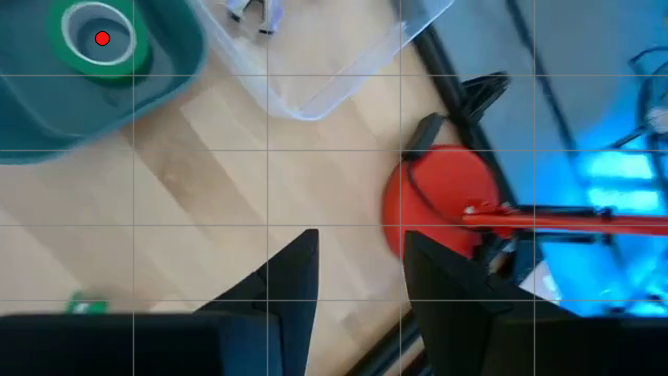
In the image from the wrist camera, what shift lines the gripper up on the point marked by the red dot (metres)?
Roughly 0.188 m left and 0.072 m up.
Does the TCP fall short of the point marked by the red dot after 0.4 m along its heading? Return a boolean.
false
